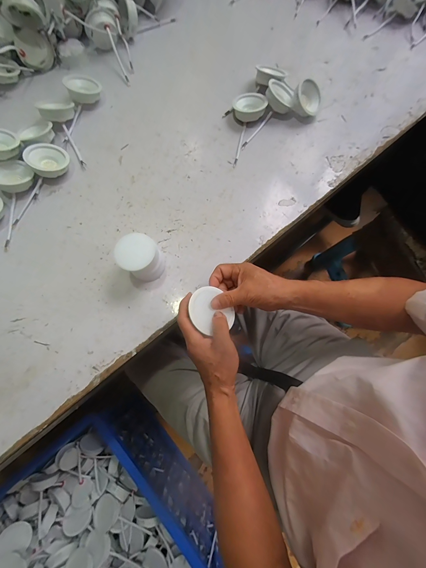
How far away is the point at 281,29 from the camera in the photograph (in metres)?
0.609

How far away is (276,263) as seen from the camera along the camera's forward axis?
48.45 inches

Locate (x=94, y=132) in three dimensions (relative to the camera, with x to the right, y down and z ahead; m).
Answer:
(-0.247, -0.315, 0.505)

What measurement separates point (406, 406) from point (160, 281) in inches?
13.99

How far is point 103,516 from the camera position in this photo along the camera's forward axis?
62.7 centimetres

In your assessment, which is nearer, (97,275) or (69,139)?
(97,275)

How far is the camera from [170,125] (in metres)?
0.515

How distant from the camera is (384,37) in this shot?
1.995 ft

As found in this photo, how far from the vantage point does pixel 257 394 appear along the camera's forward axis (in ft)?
1.547

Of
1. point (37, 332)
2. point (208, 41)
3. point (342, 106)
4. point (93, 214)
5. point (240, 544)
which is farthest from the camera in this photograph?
point (208, 41)

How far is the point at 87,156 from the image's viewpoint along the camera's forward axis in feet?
1.597

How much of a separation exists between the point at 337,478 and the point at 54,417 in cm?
38.3

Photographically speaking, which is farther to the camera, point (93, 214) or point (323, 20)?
point (323, 20)

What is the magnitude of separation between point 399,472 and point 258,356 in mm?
332

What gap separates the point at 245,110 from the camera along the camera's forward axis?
1.619 ft

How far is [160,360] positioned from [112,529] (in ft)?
1.544

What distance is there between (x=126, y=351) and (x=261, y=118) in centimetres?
53.1

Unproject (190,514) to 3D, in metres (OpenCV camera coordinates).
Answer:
(-0.068, 0.708, 0.747)

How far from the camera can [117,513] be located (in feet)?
2.095

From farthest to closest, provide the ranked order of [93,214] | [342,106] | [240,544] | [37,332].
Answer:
[342,106]
[93,214]
[37,332]
[240,544]

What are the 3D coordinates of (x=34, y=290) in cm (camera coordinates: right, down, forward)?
(-30.4, 1.1, 41.2)

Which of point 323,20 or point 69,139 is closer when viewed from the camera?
point 69,139

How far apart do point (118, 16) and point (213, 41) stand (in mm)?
217
